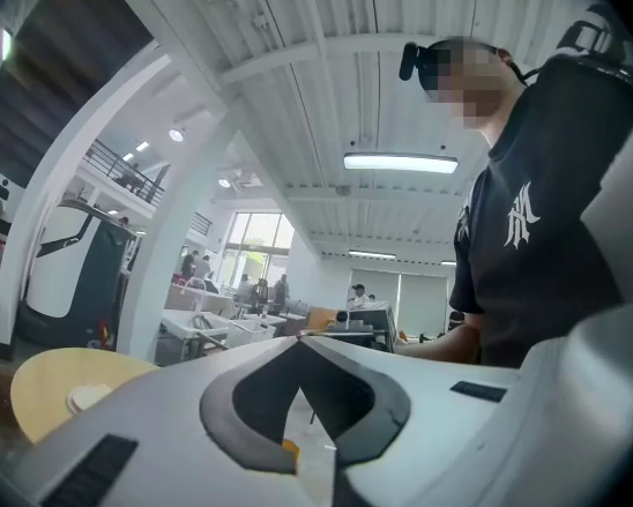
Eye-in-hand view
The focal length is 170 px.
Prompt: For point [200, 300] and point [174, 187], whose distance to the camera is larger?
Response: point [200, 300]

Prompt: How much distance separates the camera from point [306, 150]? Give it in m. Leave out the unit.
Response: 1.75

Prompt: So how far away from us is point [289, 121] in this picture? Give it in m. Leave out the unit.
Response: 1.41

